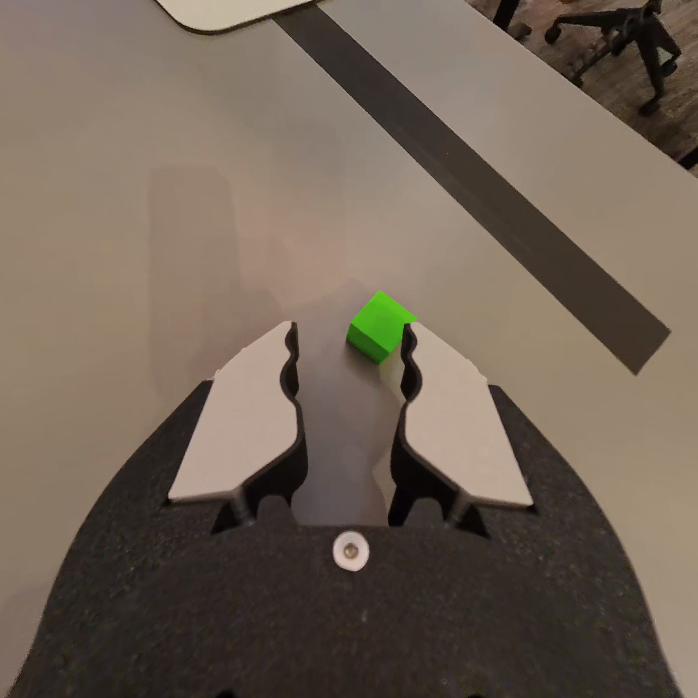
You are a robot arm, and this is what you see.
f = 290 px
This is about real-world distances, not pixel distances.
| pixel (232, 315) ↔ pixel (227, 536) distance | 139 millimeters |
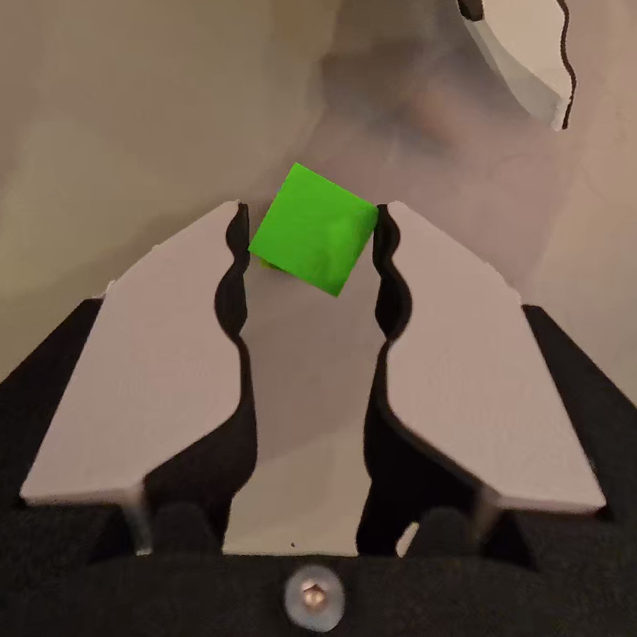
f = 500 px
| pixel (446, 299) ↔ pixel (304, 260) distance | 42 millimeters |
